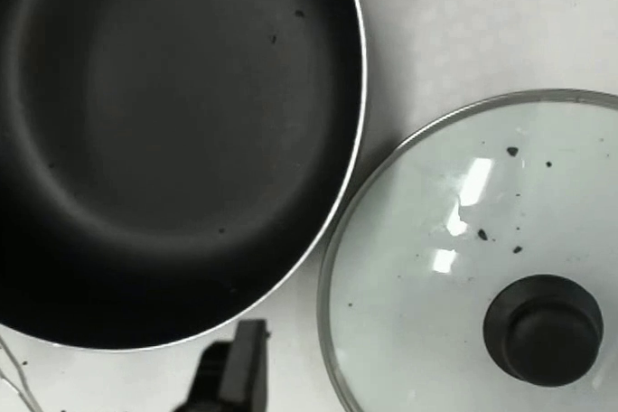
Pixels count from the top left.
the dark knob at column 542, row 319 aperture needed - 5.9 cm
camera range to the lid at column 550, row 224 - 37.2 cm
